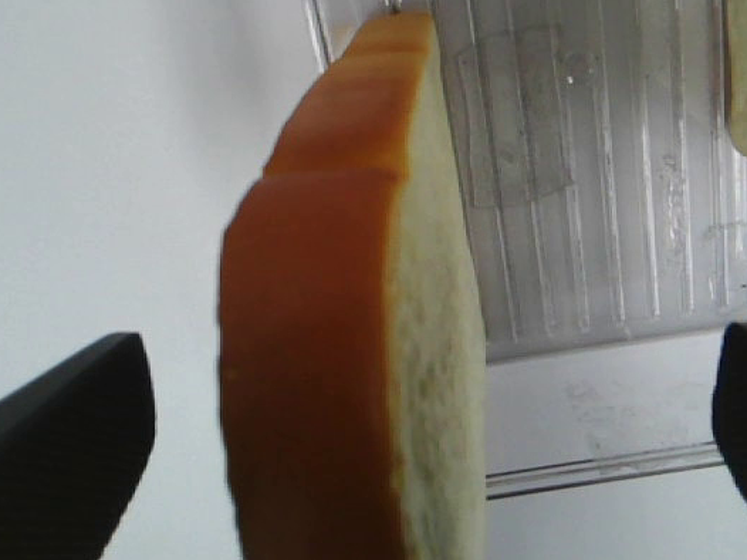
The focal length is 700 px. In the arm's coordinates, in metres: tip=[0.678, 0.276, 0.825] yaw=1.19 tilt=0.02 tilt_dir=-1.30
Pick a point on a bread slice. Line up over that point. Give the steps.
Bread slice: at (352, 367)
Where the gripper would land: (432, 378)
Gap right in the image: about -0.010 m
Gap up in the image: about 0.027 m
Image right, in the arm's axes = (cos(yaw), sin(yaw)) = (cos(1.19), sin(1.19)) = (0.372, 0.928)
Image up, in the arm's axes = (-sin(yaw), cos(yaw)) = (-0.928, 0.372)
Move = gap right * image right + gap up * image up = -0.010 * (0.372, 0.928) + 0.027 * (-0.928, 0.372) = (-0.029, 0.001) m
Goal = tip + move = (0.678, 0.276) + (-0.029, 0.001) = (0.649, 0.277) m
Length of the move = sqrt((-0.029)^2 + 0.001^2) = 0.029 m
Lined up already (within 0.02 m)? 0.029 >= 0.02, so no
